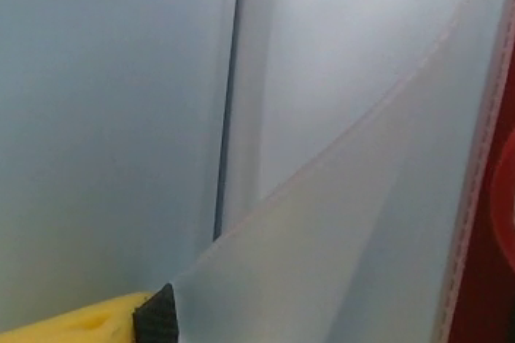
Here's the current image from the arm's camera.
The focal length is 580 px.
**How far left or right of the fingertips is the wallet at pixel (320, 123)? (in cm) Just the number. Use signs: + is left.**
0.4

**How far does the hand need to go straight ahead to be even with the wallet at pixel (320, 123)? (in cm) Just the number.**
2.6

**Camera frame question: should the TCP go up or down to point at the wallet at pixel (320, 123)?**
up

